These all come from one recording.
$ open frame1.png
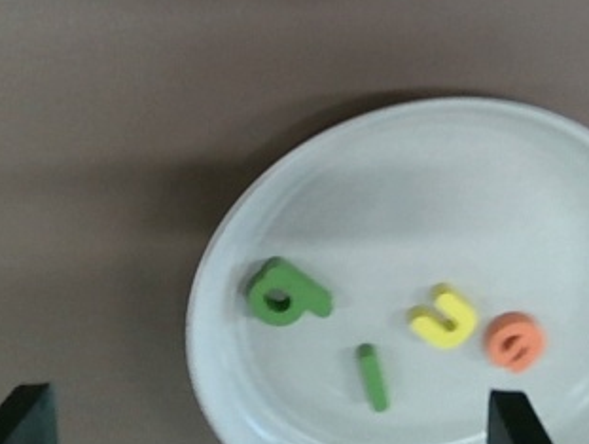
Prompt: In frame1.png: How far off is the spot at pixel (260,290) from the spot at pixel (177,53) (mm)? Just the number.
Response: 99

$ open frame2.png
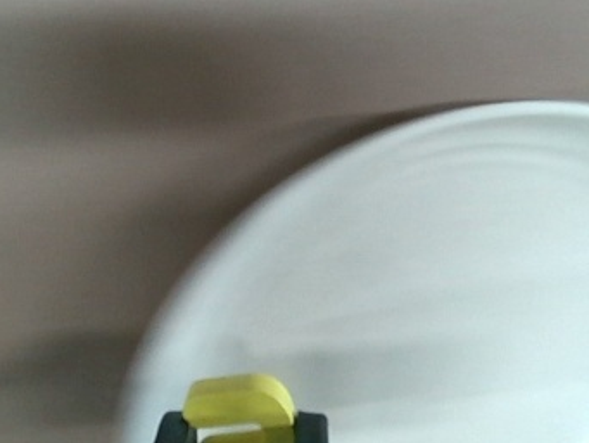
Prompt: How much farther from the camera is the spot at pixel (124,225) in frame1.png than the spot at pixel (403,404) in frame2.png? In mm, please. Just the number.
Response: 104

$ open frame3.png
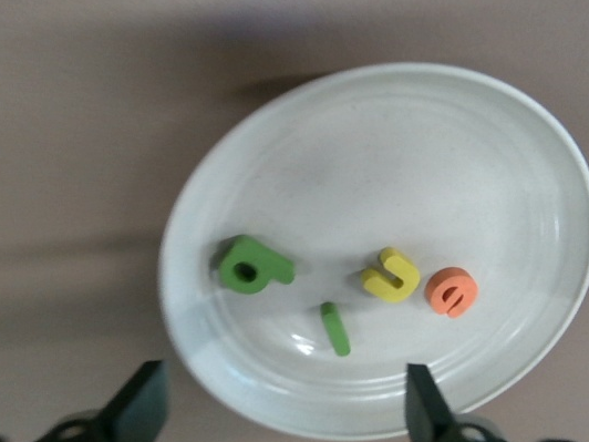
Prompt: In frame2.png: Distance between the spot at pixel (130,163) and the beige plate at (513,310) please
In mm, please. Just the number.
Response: 114

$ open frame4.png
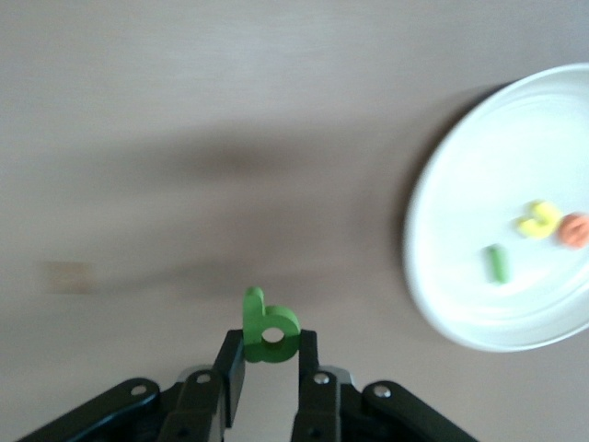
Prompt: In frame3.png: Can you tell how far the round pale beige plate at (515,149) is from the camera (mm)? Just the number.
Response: 181

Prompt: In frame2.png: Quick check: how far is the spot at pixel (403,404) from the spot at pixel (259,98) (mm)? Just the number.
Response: 98

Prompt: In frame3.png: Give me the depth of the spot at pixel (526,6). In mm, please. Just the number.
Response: 165

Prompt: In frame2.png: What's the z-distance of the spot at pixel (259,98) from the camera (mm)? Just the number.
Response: 168

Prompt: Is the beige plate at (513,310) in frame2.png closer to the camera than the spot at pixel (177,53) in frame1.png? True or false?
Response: true

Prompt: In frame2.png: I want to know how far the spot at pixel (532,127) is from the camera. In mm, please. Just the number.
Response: 161

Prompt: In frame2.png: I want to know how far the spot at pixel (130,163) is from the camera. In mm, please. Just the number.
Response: 169

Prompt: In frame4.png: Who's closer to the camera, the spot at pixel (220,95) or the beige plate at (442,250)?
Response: spot at pixel (220,95)

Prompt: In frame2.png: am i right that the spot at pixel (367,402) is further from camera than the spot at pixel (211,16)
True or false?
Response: true

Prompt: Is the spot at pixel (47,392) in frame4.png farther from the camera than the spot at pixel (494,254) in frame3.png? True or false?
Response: true

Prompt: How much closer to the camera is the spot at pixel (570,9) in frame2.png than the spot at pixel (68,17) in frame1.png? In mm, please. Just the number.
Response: 93

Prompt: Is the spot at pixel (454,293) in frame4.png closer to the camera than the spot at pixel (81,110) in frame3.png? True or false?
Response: false

